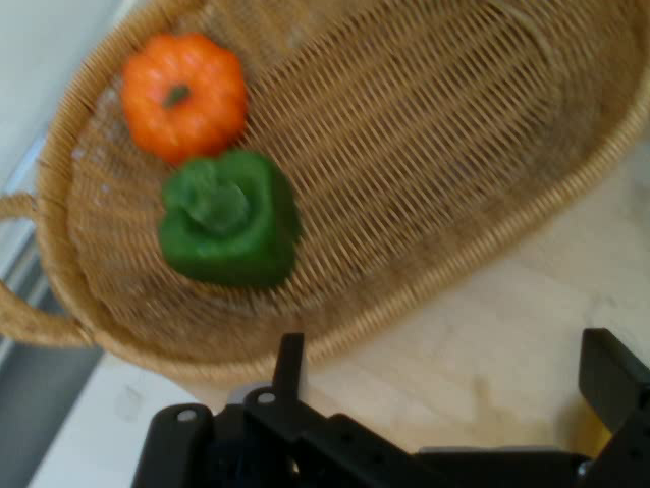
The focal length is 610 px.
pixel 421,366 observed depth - 358 mm.
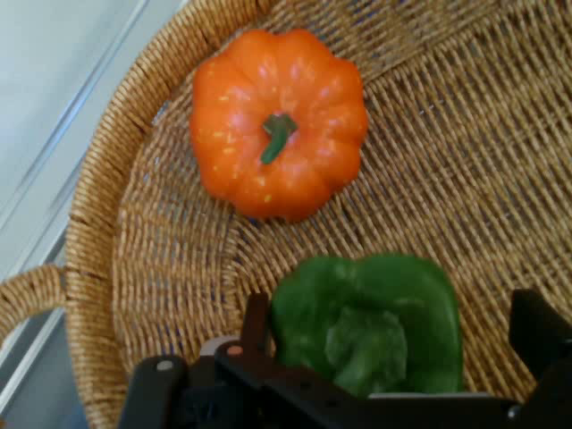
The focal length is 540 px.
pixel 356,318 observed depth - 176 mm.
